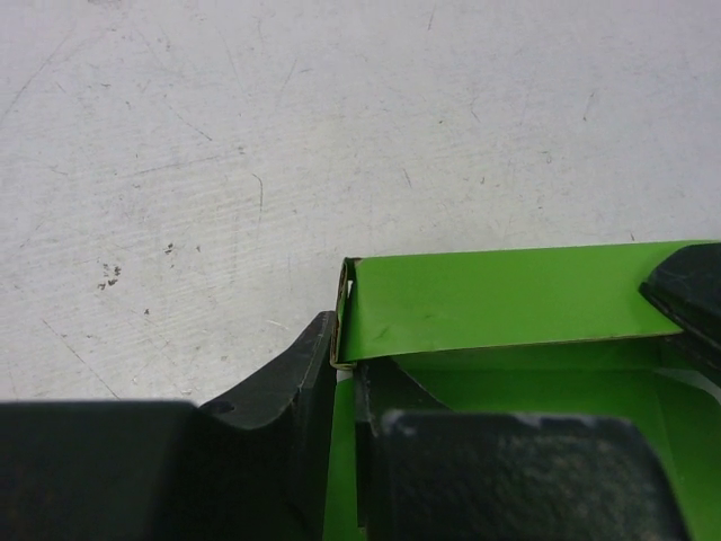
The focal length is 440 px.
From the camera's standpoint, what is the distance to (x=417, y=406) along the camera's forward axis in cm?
7.7

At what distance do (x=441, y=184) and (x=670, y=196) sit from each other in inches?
4.38

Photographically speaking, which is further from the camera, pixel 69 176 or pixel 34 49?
pixel 34 49

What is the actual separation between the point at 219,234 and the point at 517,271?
13.6 centimetres

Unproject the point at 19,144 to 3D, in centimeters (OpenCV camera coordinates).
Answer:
(-15.8, -6.1, 20.4)

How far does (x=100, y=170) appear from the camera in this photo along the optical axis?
20.1cm

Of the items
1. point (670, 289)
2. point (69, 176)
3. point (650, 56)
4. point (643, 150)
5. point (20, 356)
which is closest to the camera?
point (670, 289)

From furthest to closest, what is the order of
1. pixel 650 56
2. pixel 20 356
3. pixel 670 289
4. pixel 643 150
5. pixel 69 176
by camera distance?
pixel 650 56 > pixel 643 150 > pixel 69 176 > pixel 20 356 > pixel 670 289

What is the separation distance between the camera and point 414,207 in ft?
0.659

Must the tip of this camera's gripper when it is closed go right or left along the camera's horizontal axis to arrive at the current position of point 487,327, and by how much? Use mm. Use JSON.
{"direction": "right", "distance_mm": 31}

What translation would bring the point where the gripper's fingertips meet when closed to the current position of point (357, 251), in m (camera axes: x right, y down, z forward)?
(0.005, -0.027, 0.041)

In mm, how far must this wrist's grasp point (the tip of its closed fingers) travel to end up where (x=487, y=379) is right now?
57

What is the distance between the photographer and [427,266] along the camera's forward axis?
0.096 m

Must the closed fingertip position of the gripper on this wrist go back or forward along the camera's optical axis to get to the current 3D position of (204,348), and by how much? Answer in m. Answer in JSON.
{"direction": "forward", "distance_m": 0.022}

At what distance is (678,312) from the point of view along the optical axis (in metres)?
0.091

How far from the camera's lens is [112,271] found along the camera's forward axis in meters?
0.182

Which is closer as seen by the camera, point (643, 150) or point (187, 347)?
point (187, 347)

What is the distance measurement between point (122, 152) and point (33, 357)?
0.098m

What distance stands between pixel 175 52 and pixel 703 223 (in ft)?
0.904

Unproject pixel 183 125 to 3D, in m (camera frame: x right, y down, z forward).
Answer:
(-0.085, -0.072, 0.213)

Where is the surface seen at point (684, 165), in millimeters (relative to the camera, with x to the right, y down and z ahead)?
(162, -55, 218)

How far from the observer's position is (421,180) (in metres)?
0.207

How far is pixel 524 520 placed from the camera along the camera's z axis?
29 millimetres

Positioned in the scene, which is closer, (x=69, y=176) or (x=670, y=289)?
(x=670, y=289)

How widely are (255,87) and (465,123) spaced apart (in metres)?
0.108

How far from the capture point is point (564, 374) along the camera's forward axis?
158mm

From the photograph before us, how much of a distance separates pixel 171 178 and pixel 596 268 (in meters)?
0.178
